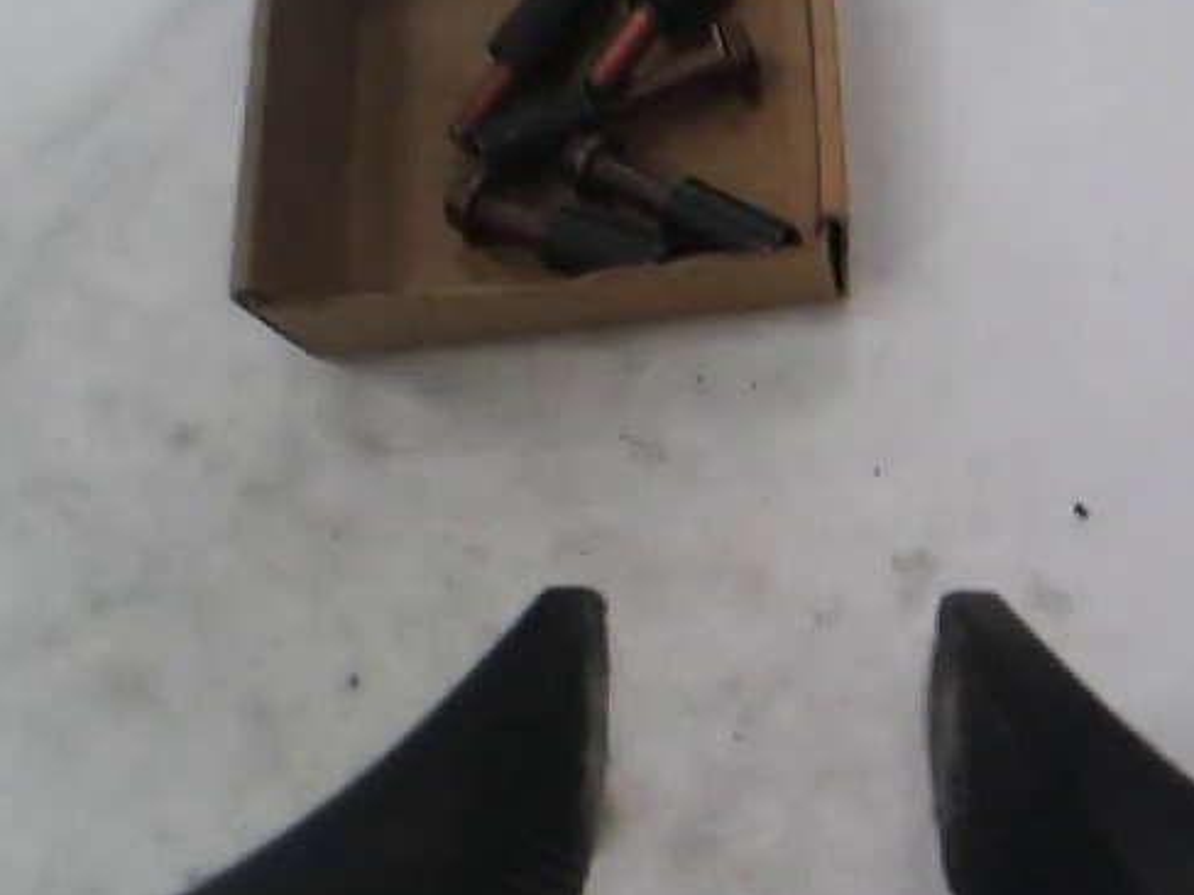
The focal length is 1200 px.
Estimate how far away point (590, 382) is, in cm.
31.9
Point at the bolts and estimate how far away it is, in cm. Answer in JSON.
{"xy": [593, 91], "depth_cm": 32.6}
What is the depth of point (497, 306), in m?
0.31
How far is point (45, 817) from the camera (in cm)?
30.0
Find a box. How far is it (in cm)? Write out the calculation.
Location: (289, 179)
Endpoints: (248, 85), (840, 85)
Span in the image = 840 - 248 = 592 px
Real span: about 15.6 cm
Distance = focal length * real span / span in the image = 1200 * 15.6 / 592 = 31.6 cm
